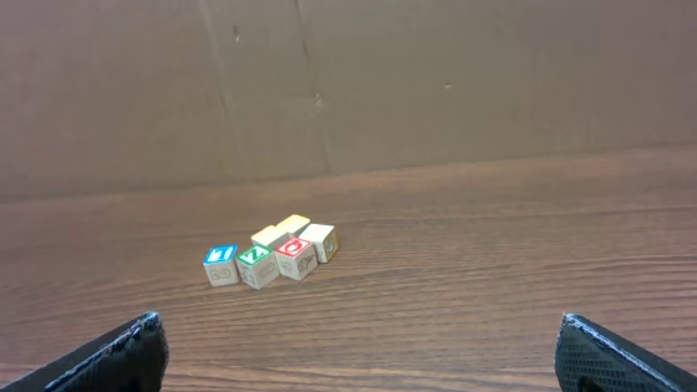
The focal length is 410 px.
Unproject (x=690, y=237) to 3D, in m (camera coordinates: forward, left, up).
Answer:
(0.373, -0.326, -0.039)

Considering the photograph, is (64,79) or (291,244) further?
(64,79)

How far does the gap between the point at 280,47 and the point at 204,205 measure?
10.43 inches

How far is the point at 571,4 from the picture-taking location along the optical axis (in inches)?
19.13

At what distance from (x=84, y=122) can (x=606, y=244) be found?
796 mm

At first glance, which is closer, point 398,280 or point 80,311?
point 398,280

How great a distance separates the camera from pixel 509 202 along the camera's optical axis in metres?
0.484

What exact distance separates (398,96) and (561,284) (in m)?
0.339

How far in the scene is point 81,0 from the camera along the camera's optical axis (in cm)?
59.9

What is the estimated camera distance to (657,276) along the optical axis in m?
0.336

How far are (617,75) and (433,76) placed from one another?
0.239 metres

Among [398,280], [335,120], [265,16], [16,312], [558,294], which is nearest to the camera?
[558,294]

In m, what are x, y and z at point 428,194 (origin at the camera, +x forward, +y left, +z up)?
(0.539, -0.108, 0.002)

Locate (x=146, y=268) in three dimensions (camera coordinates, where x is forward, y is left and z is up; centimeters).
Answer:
(49.2, 24.3, -8.7)

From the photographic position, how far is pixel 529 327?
0.315 metres

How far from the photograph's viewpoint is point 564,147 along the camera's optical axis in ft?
1.872

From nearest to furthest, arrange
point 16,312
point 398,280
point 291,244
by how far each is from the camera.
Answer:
point 398,280 → point 291,244 → point 16,312

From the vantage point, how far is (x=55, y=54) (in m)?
0.651

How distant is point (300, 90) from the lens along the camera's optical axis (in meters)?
0.601

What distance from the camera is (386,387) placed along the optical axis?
29.1 centimetres

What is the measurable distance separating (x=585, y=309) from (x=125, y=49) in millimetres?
692

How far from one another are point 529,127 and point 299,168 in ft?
1.168

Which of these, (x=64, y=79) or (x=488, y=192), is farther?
(x=64, y=79)
